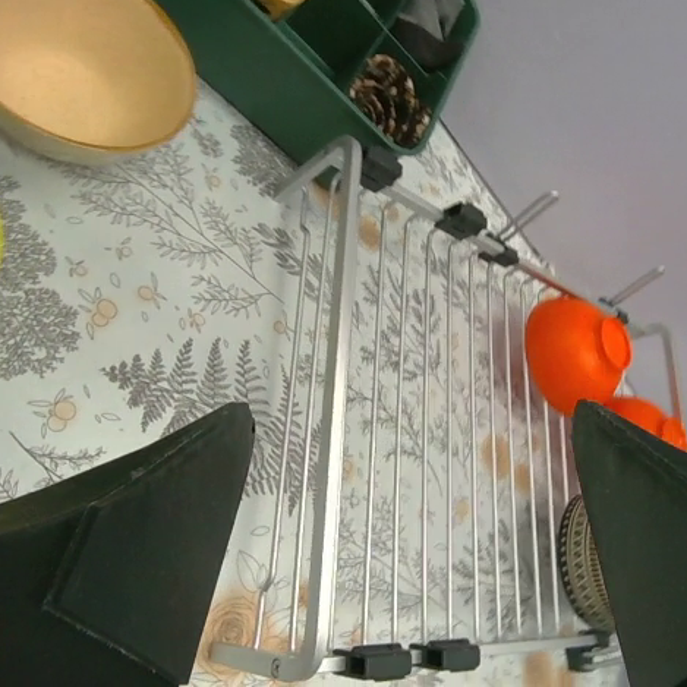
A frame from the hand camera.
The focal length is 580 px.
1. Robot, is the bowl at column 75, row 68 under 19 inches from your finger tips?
Yes
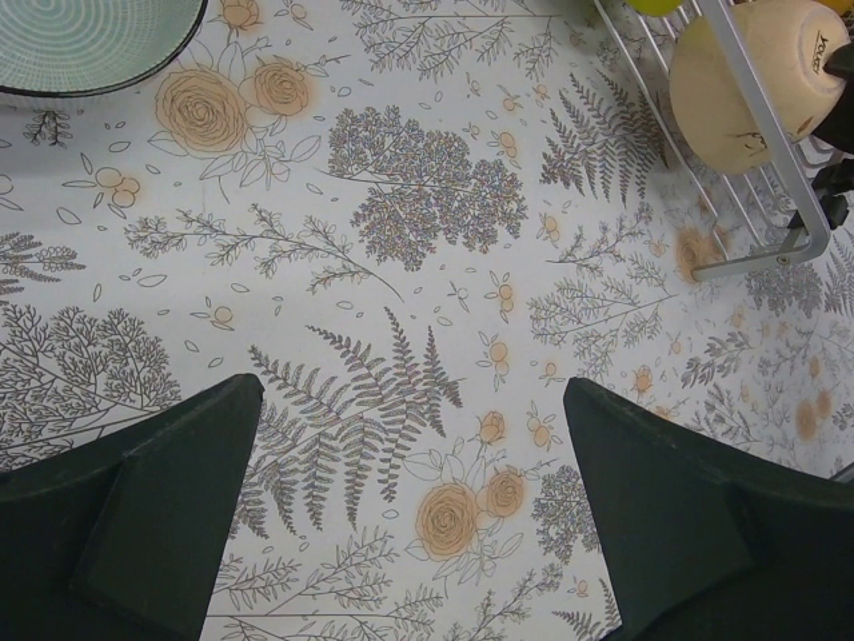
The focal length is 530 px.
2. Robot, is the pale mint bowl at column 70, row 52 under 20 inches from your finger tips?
Yes
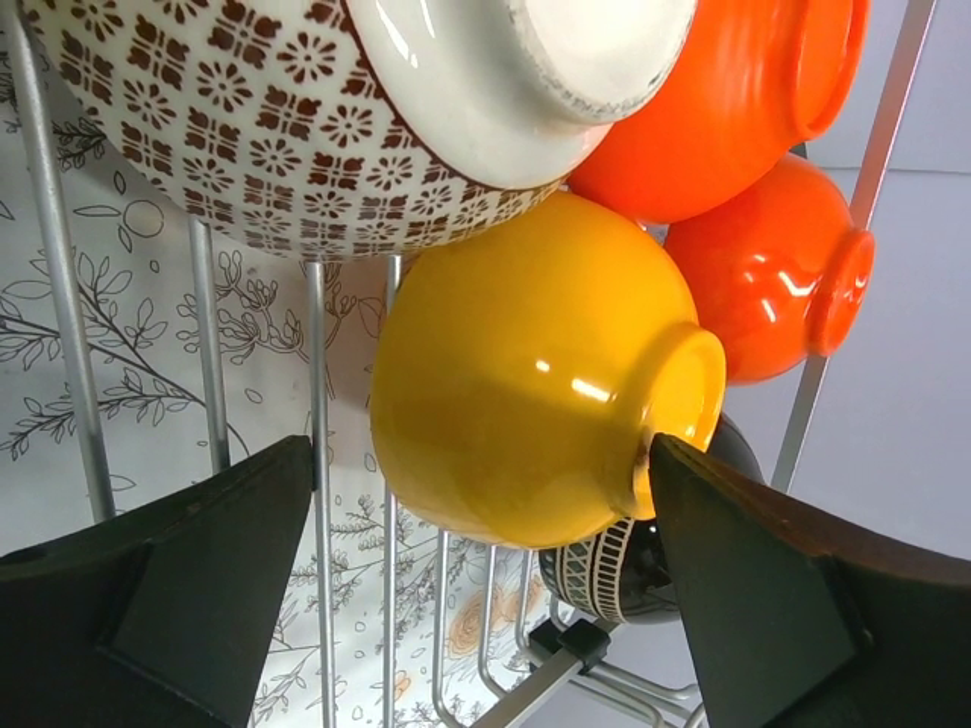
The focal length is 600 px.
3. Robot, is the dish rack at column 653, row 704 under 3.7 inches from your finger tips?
No
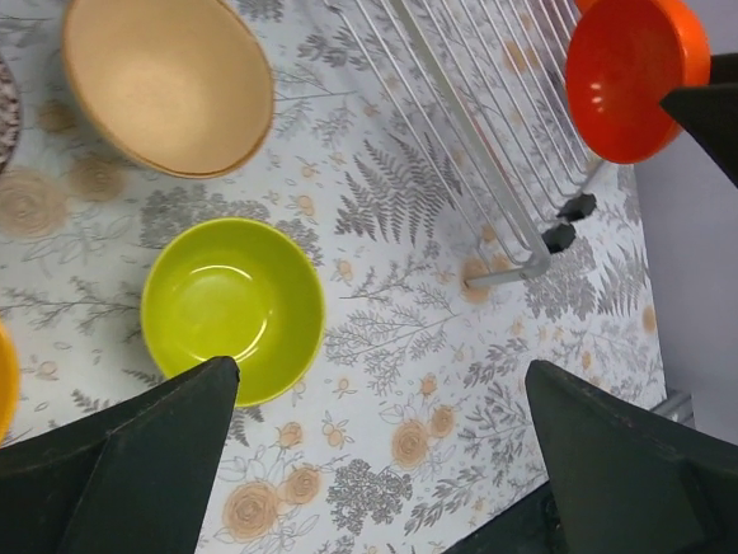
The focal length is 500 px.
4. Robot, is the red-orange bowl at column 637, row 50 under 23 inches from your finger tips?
Yes
